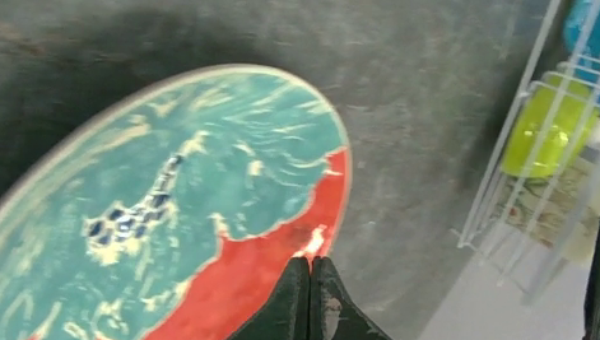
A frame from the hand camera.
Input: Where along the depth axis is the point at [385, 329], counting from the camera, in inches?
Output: 24.6 inches
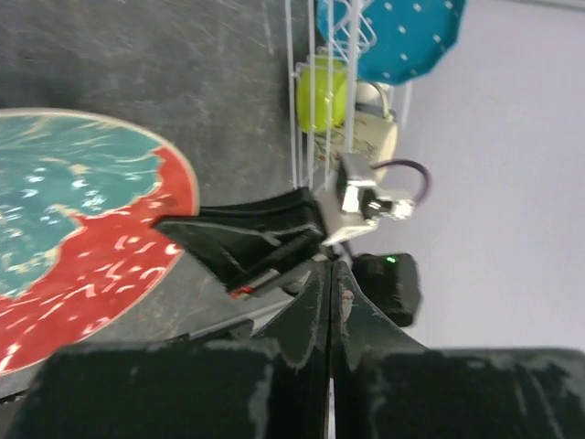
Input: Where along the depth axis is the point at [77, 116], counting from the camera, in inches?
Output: 8.2 inches
